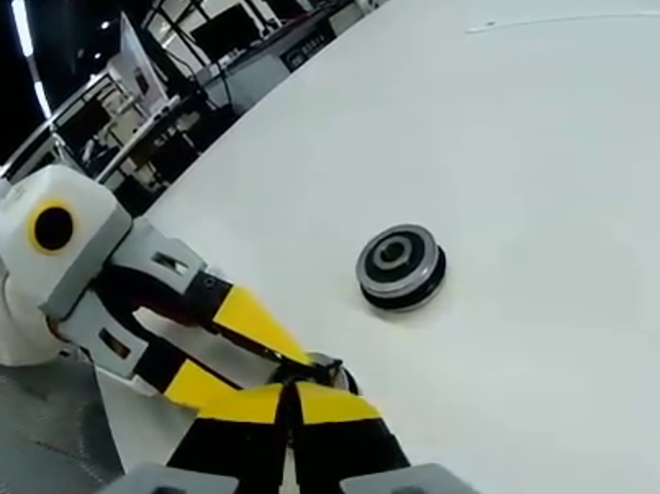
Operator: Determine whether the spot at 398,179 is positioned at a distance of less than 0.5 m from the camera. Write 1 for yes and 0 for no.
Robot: 1
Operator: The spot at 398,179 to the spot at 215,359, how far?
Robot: Around 0.171 m, point to point.
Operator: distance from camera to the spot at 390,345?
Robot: It's about 0.152 m away.
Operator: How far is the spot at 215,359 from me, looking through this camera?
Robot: Maybe 0.204 m.
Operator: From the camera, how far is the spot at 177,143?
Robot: About 3.237 m from the camera.
